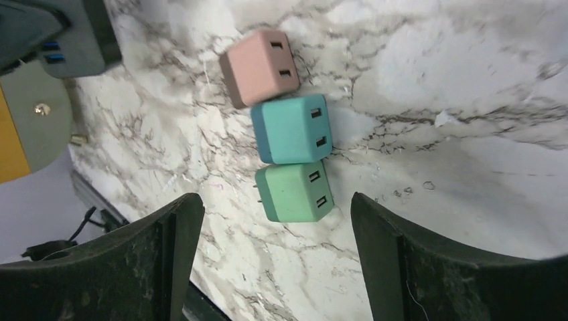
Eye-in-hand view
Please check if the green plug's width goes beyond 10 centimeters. No.
